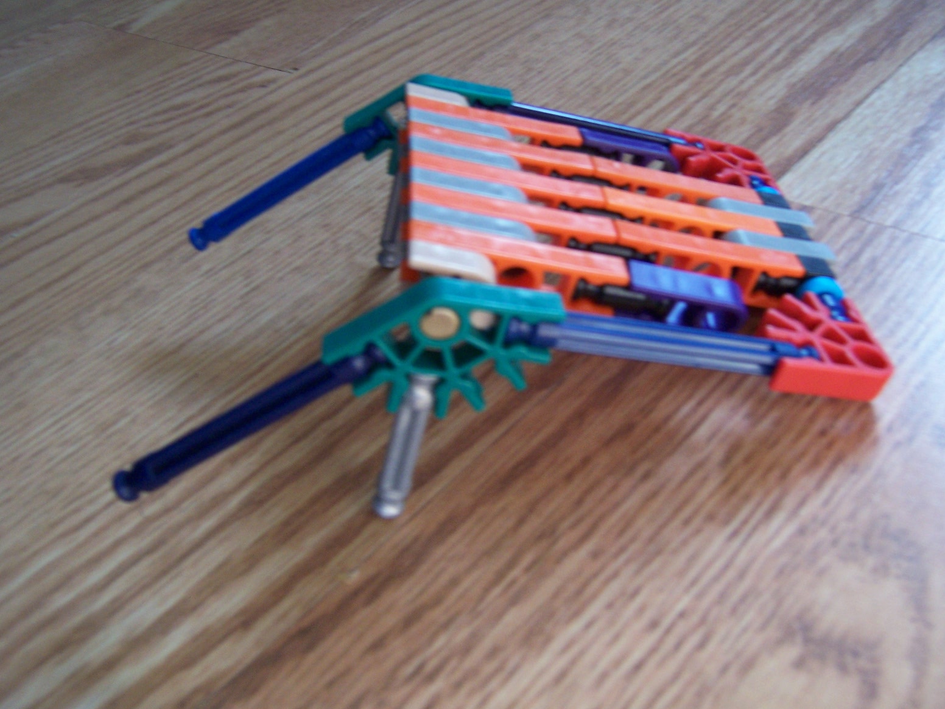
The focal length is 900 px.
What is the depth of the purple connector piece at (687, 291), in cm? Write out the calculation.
Edge pixels: (630, 287), (747, 311)
Physical span ≈ 2.0 cm
Span in the image = √((747 - 630)² + (311 - 287)²) = 119 px
Depth = focal length · physical span / span in the image = 900 · 2.0 / 119 = 15.1 cm
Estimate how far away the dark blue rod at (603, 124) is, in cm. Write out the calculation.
Edge pixels: (507, 107), (701, 146)
Physical span ≈ 4.5 cm
Span in the image = √((701 - 507)² + (146 - 107)²) = 198 px
Depth = focal length · physical span / span in the image = 900 · 4.5 / 198 = 20.5 cm
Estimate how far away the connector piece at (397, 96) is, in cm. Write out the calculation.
Edge pixels: (364, 153), (513, 97)
Physical span ≈ 3.5 cm
Span in the image = √((513 - 364)² + (153 - 97)²) = 159 px
Depth = focal length · physical span / span in the image = 900 · 3.5 / 159 = 19.8 cm
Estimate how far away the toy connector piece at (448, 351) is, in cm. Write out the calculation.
Edge pixels: (324, 336), (549, 360)
Physical span ≈ 3.5 cm
Span in the image = √((549 - 324)² + (360 - 336)²) = 226 px
Depth = focal length · physical span / span in the image = 900 · 3.5 / 226 = 13.9 cm
